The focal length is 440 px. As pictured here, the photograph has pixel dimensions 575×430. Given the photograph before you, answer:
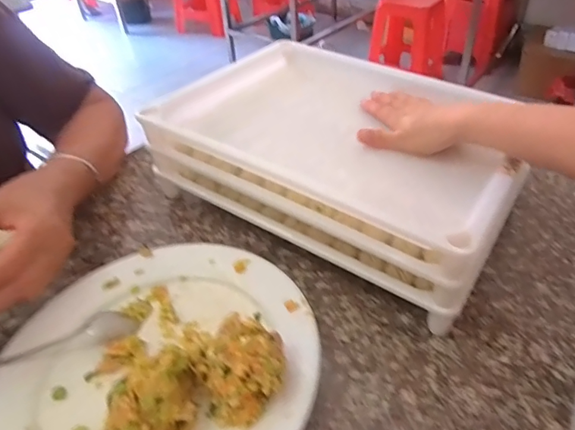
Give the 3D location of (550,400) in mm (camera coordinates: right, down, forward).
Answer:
(214, 151, 349)

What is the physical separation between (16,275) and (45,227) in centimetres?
4.4

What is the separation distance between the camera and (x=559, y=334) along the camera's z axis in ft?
1.272

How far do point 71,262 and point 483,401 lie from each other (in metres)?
0.420

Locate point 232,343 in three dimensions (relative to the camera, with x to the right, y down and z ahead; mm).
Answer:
(-38, 93, 344)

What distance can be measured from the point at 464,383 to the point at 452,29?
2.334m

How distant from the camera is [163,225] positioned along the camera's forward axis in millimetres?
539

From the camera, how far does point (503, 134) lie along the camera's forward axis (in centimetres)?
36.5

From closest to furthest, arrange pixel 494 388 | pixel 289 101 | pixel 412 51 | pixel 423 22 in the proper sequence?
pixel 494 388, pixel 289 101, pixel 423 22, pixel 412 51

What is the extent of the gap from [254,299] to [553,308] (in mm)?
287

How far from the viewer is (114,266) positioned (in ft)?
1.516

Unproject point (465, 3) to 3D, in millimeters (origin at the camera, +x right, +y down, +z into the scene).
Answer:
(917, -1091, 2110)

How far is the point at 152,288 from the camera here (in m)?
0.451

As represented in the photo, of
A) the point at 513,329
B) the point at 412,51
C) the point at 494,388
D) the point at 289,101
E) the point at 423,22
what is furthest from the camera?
the point at 412,51

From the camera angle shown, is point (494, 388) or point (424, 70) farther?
point (424, 70)

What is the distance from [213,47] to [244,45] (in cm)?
18.2

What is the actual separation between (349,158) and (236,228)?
0.154m

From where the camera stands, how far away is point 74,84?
626mm

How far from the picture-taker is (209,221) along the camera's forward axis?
1.762 ft

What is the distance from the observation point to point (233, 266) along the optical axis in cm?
45.1

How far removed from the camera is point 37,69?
59.3cm

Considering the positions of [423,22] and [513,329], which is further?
[423,22]

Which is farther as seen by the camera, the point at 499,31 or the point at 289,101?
the point at 499,31
